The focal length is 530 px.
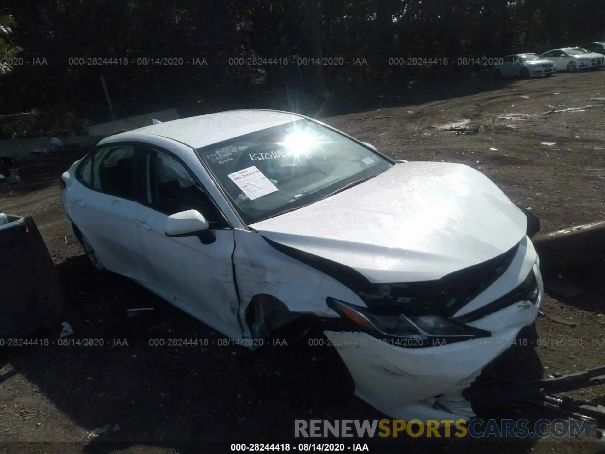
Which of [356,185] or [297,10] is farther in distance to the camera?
[297,10]

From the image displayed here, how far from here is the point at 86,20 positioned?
21.0 metres

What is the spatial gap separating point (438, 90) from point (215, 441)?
24.9 meters

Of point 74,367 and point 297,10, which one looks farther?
point 297,10

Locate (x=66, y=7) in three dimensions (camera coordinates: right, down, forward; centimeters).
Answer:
(-933, -869, 2095)

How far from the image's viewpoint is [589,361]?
3469mm

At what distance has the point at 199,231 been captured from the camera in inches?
136

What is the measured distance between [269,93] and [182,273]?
22.9 m

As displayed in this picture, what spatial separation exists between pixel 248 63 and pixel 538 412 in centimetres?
2537

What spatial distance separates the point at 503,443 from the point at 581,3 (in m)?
47.0

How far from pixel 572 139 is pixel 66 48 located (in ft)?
63.4

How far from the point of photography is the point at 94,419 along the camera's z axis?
3488 mm

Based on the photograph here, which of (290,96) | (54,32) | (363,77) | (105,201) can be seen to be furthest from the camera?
(363,77)

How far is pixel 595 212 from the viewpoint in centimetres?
562

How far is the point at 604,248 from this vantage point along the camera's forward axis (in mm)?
4414

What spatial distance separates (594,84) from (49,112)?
61.7 ft

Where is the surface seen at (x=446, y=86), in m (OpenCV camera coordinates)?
(7.33, -7.14, 27.02)

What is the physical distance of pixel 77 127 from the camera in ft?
58.5

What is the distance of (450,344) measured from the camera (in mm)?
2639

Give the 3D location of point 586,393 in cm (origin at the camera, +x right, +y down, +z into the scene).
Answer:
(170, 100, 317)

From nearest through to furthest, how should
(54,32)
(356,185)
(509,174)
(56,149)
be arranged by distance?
(356,185) → (509,174) → (56,149) → (54,32)

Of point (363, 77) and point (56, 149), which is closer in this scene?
point (56, 149)

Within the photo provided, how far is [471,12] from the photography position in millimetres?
31578
